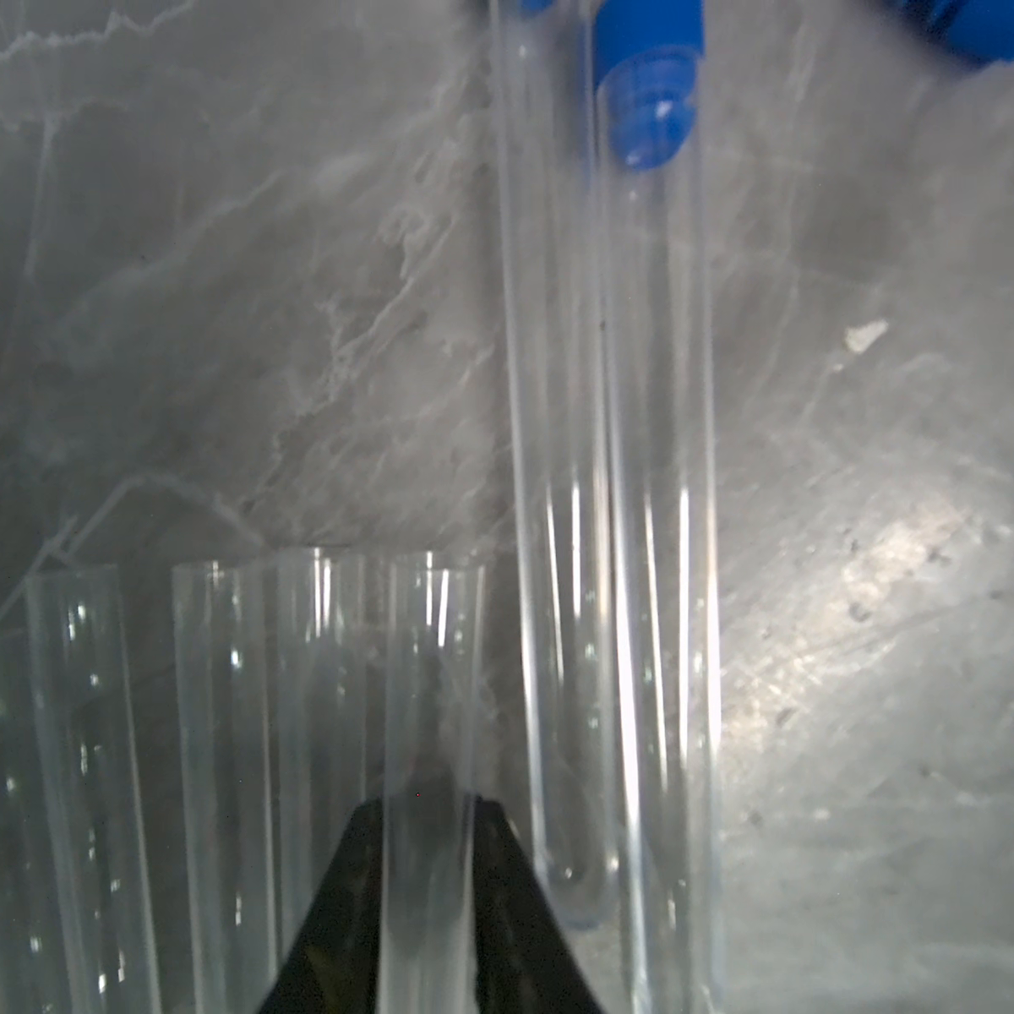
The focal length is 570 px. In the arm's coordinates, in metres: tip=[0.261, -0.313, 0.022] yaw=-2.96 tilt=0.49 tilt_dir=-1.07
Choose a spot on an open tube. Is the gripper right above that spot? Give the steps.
Open tube: pixel (430, 667)
Spot straight below the gripper: (453, 801)
Gap right in the picture ≈ -0.004 m
Gap up in the picture ≈ 0.024 m
Picture right, in the arm's axes = (cos(yaw), sin(yaw)) = (cos(-2.96), sin(-2.96)) = (-0.984, -0.181)
Picture up, in the arm's axes = (-sin(yaw), cos(yaw)) = (0.181, -0.984)
Move = gap right × picture right + gap up × picture up = -0.004 × (-0.984, -0.181) + 0.024 × (0.181, -0.984) = (0.008, -0.023) m
New position = tip + move = (0.261, -0.313) + (0.008, -0.023) = (0.269, -0.336) m
Length of the move = √(0.008² + (-0.023)²) = 0.024 m
Lined up (within 0.02 m)? 0.024 ≥ 0.02, so no
